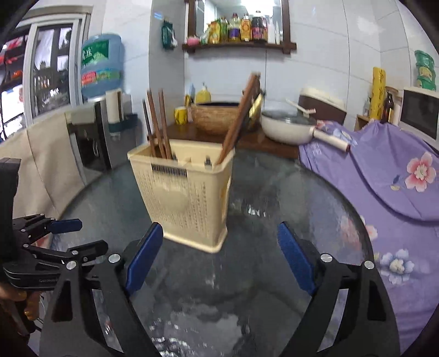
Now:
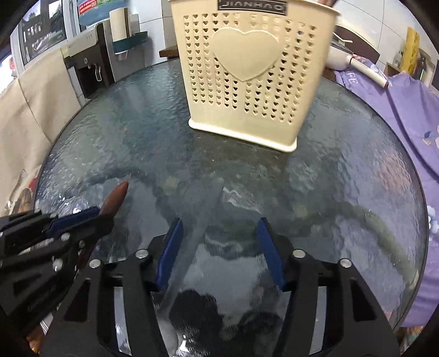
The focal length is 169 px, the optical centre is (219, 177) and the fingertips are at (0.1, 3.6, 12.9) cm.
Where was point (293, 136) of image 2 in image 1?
[214, 242]
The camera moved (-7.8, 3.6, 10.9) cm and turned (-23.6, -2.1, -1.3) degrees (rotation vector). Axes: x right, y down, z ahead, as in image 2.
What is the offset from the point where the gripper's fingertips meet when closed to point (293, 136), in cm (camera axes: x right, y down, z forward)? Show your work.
Match in image 1: (214, 242)
Lens distortion: too large to triangulate
Estimated depth ≈ 16.4 cm
Right of the camera ≈ 7.9 cm
Down from the camera ≈ -4.3 cm
From the fingertips = (right, down, depth) - fingertips = (7.9, -4.3, 16.4) - (0.1, 3.6, 12.9) = (7.8, -7.9, 3.5) cm
Between the fingers? no
